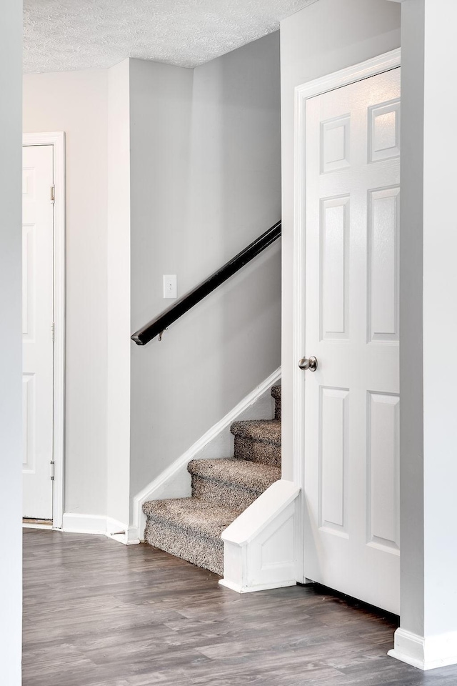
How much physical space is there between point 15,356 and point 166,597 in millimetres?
1590

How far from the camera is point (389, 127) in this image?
112 inches

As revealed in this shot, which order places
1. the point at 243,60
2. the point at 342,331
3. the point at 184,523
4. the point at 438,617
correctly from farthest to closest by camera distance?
the point at 243,60
the point at 184,523
the point at 342,331
the point at 438,617

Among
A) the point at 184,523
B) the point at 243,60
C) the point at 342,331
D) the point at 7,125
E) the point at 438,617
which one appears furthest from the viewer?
the point at 243,60

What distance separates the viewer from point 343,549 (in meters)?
3.07

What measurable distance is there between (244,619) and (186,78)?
274 centimetres

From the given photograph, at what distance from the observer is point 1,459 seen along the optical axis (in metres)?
1.83

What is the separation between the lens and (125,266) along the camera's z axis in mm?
4020

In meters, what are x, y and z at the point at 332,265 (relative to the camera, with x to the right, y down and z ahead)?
(0.41, -0.31, 3.13)

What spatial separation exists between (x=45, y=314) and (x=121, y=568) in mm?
1493

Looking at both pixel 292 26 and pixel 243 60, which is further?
pixel 243 60

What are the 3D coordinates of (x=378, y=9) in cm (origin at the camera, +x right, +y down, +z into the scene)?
(55, -122, 288)

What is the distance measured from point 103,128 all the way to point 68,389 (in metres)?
1.41

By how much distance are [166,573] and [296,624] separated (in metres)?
0.79

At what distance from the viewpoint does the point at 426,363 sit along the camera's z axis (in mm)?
2500

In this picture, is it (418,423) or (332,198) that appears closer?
(418,423)

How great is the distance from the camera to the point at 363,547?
296cm

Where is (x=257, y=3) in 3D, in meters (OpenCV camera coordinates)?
(0.12, -1.39, 3.21)

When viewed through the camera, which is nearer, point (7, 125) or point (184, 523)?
point (7, 125)

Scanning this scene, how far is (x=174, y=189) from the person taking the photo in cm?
412

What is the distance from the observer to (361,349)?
298 cm

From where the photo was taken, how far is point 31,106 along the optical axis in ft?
14.1

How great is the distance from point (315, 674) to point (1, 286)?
4.90 feet
